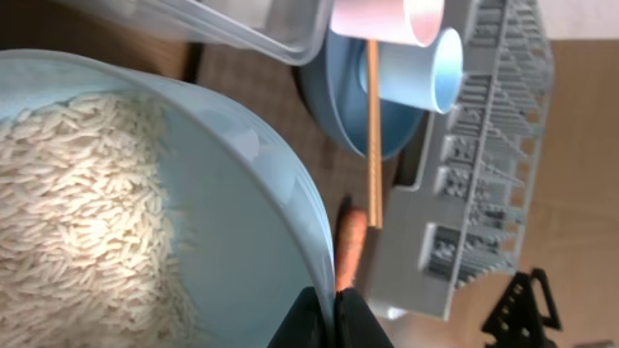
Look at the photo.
Q1. Which one's nearer, pixel (554,10) or pixel (336,227)?
A1. pixel (336,227)

Q2. Measure pixel (397,247) to pixel (235,40), straight line. Use millimetres.
A2. 408 mm

Q3. Taking depth into account, what's the distance between pixel (336,227) and pixel (107,60) (millimetres)?
A3. 278 mm

Q4. So how far is pixel (554,10) from pixel (12,222) (millimetres)?
A4. 1006 mm

